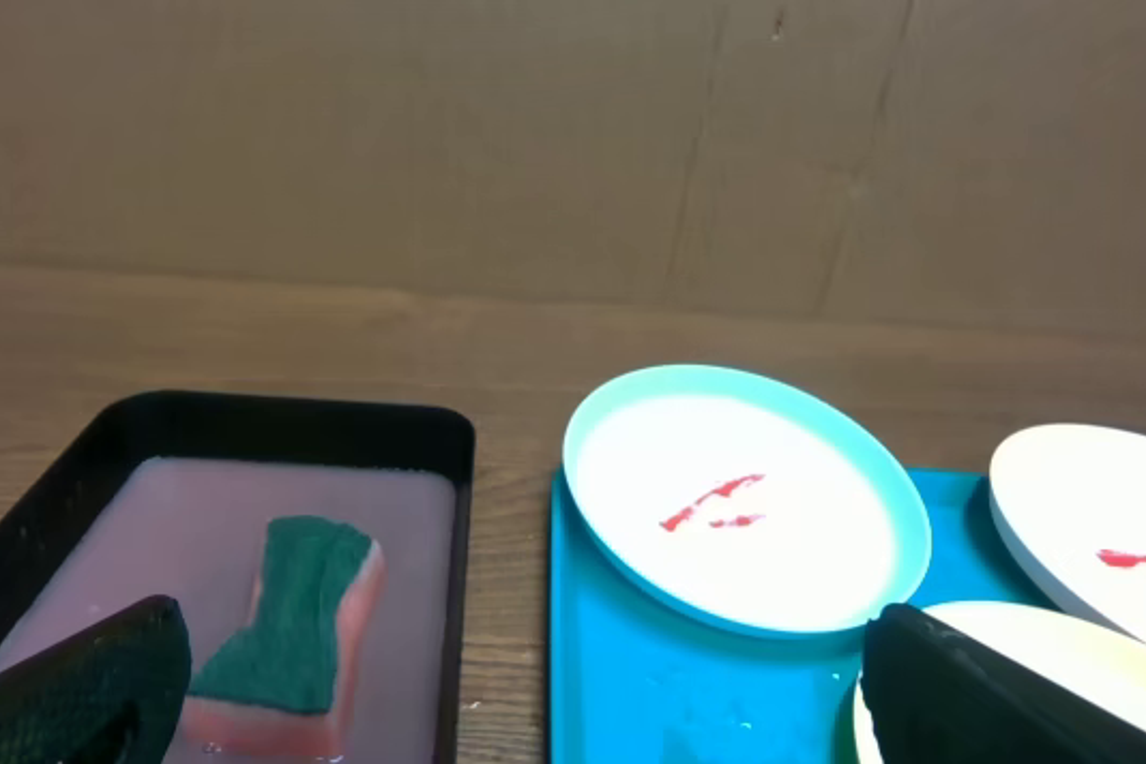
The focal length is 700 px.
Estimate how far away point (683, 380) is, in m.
0.42
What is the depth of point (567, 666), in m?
0.28
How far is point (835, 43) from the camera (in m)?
0.53
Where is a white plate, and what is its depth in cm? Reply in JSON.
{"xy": [1099, 490], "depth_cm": 38.8}
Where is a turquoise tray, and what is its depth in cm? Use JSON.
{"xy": [681, 696], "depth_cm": 27.3}
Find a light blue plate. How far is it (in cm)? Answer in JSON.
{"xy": [728, 428], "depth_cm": 41.2}
